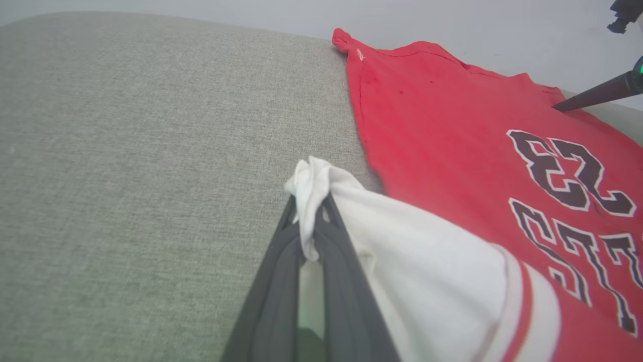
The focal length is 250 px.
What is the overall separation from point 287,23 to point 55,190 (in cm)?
45.1

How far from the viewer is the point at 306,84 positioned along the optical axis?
0.221 m

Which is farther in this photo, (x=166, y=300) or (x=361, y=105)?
(x=361, y=105)

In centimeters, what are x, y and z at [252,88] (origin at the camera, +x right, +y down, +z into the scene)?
(-5.8, -7.0, 20.4)

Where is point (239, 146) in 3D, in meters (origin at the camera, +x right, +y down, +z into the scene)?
(-0.054, -0.017, 0.160)

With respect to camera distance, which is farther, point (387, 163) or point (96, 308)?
point (387, 163)

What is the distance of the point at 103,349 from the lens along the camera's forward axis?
0.289ft

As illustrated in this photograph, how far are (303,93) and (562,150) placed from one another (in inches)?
9.46

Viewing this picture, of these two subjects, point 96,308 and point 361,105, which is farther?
point 361,105

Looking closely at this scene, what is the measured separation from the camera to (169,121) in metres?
0.164

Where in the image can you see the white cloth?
[312,186]

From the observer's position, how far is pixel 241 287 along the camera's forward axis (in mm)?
110

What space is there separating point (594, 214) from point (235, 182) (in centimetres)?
25.2

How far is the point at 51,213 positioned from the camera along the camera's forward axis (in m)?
0.114

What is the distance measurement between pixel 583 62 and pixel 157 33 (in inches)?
31.15

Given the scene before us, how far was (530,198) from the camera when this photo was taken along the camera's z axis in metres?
0.167

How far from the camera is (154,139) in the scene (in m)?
0.153

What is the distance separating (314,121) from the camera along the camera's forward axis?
0.614 ft
